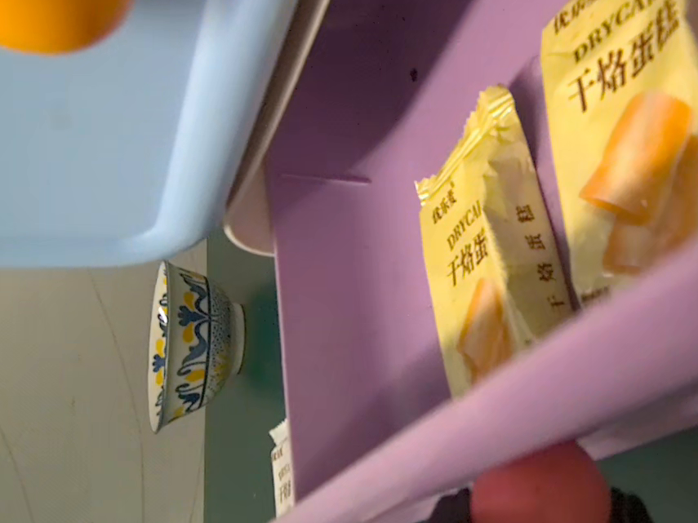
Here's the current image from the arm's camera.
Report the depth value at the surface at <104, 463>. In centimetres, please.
61.8
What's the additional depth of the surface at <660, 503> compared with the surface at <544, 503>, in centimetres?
3.1
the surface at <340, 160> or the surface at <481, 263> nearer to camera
surface at <481, 263>
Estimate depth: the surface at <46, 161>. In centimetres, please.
14.1
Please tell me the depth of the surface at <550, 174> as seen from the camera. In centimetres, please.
13.6
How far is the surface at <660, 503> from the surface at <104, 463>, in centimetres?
59.2
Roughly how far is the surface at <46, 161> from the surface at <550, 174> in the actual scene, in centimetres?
11.3
